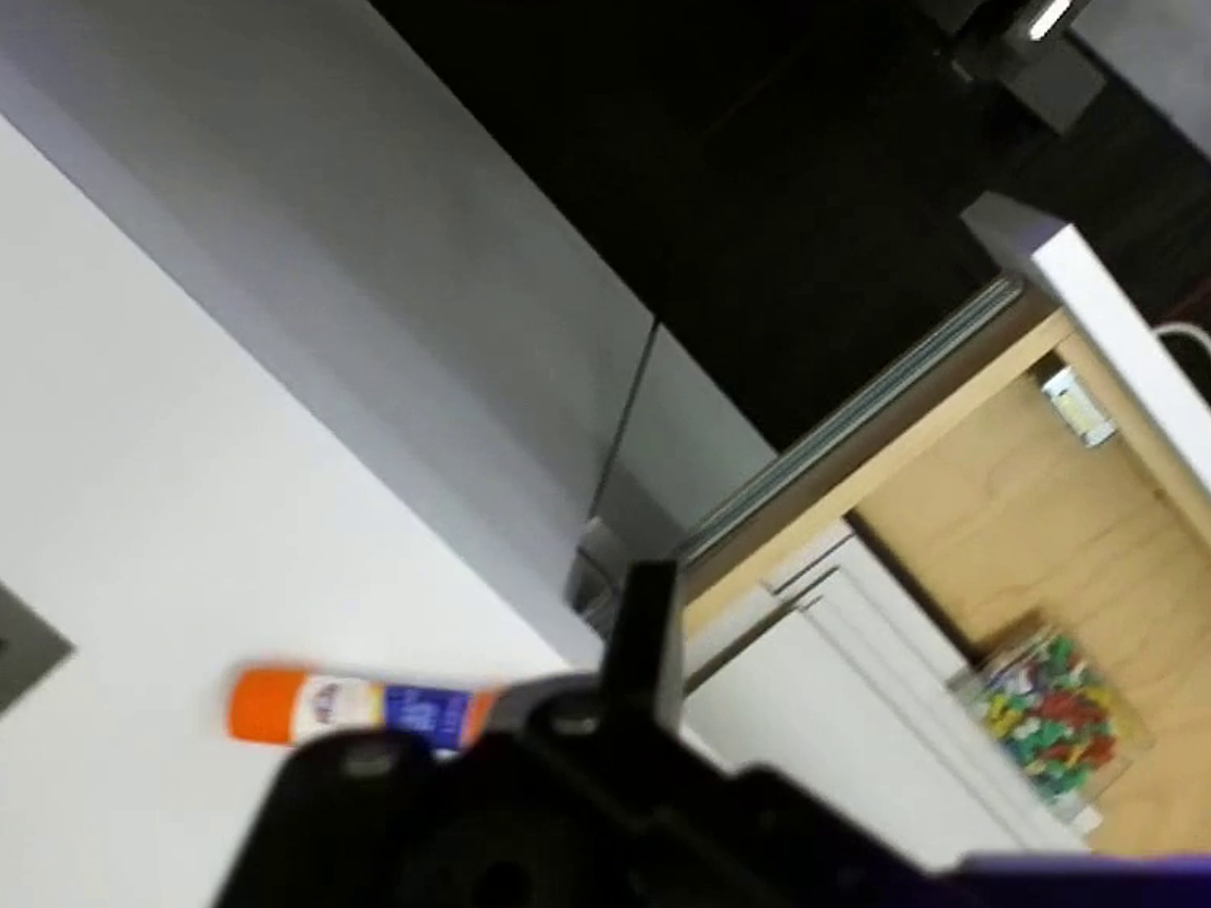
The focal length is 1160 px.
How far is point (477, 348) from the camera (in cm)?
68.7
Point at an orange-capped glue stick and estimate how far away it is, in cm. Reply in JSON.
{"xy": [298, 704], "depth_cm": 42.2}
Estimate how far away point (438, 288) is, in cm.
69.9
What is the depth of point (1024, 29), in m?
0.411
